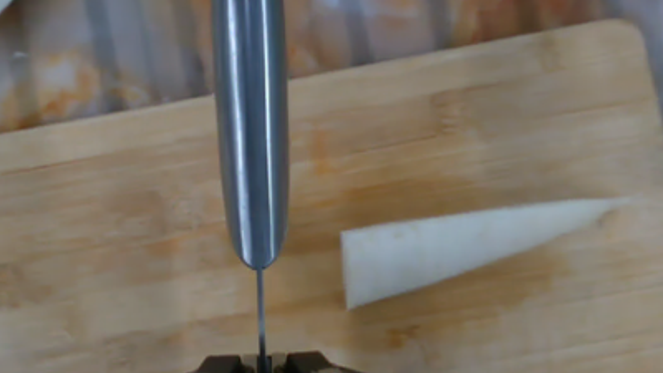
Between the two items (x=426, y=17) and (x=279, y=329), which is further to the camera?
(x=426, y=17)

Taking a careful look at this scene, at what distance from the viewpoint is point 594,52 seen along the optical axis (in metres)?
0.347

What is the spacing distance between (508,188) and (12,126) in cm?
23.1

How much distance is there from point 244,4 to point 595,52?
0.236 m

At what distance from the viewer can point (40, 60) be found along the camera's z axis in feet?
1.136

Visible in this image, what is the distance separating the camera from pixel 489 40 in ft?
1.183

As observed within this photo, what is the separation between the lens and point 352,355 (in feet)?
1.100

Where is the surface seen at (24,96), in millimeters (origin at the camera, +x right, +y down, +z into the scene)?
(-146, -42, 345)

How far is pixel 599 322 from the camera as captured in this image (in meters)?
0.342

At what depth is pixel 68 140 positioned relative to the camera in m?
0.331

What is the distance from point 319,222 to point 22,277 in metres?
0.135

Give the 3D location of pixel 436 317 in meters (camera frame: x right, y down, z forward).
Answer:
(0.046, 0.058, 0.338)

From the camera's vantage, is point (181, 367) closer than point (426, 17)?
Yes

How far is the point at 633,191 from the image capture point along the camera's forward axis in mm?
345

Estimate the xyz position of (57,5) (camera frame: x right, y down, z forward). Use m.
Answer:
(-0.131, -0.086, 0.347)

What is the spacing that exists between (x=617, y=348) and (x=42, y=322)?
0.834ft

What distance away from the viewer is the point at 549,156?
0.343 m

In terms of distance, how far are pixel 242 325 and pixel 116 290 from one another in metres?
0.058

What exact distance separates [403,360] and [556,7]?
18.0 centimetres

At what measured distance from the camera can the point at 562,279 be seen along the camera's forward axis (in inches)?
13.47

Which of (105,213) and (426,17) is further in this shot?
(426,17)
